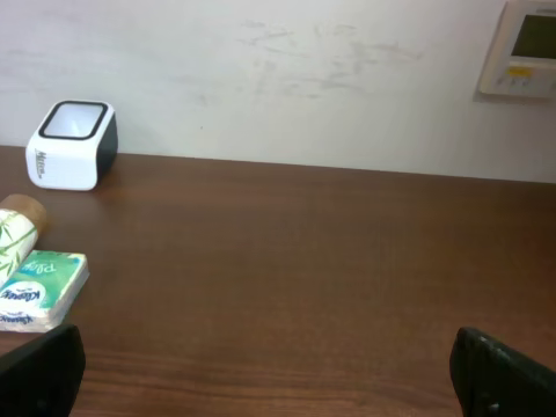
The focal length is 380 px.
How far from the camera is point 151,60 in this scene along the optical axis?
54.3cm

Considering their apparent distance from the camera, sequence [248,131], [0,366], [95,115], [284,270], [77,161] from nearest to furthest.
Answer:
[0,366] < [284,270] < [77,161] < [95,115] < [248,131]

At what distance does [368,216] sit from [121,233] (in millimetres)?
312

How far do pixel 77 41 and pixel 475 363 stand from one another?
618mm

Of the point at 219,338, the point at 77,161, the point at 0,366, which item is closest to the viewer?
the point at 0,366

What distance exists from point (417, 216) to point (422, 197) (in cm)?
6.6

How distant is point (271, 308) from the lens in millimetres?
338

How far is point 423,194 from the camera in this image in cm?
58.3

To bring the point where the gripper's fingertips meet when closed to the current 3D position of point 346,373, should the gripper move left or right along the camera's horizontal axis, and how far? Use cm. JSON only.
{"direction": "right", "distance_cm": 5.6}

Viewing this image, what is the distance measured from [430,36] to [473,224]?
0.271m

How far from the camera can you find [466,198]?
585mm

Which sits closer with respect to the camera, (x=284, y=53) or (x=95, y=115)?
(x=95, y=115)

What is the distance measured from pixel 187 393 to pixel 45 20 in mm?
536

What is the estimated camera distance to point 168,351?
28.7cm

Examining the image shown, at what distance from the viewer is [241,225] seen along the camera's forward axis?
45.5 centimetres

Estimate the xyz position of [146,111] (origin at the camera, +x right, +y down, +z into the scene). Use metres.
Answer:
(-0.206, -0.151, 0.580)

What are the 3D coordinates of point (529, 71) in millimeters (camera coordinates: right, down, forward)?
(372, -203, 562)

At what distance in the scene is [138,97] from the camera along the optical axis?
1.869 ft

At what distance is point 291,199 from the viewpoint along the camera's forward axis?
526 mm

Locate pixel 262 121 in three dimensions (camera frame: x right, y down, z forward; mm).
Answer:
(-25, -138, 595)

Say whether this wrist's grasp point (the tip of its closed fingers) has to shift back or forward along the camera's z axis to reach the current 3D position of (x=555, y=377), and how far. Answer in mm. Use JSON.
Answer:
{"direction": "back", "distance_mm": 26}

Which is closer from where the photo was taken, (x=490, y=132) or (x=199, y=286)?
(x=199, y=286)

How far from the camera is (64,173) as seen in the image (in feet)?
1.561

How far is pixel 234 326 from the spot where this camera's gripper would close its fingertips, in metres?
0.233

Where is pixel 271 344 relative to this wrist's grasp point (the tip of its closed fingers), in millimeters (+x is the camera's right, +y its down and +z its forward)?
(-2, 75, 208)

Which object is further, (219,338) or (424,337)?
(424,337)
